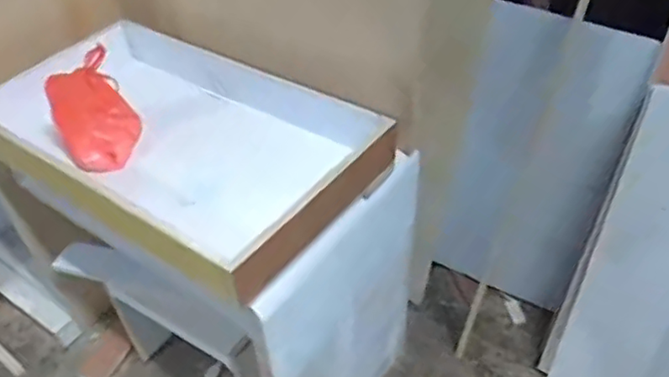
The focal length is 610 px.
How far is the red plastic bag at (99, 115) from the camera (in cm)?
115.1
